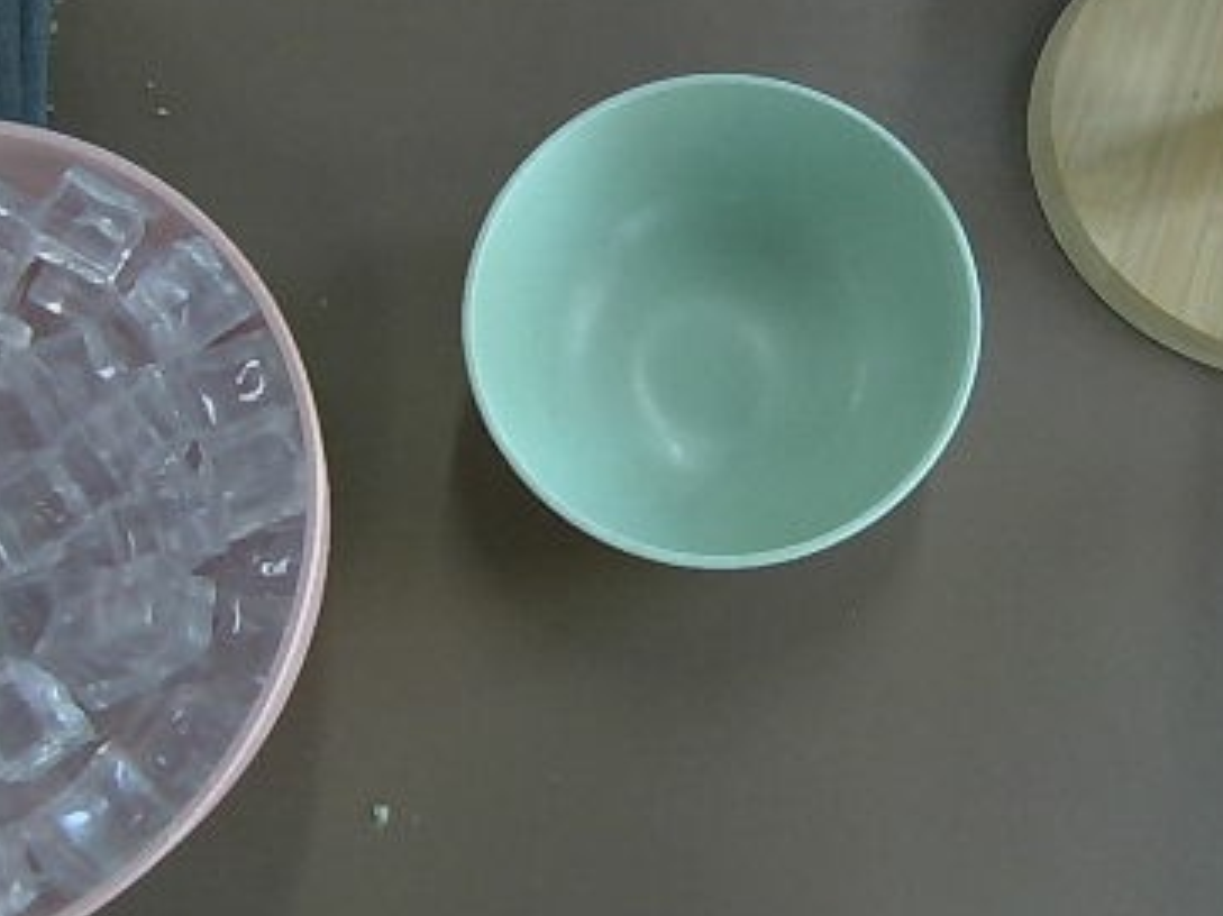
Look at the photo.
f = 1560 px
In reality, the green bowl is 5 in wide.
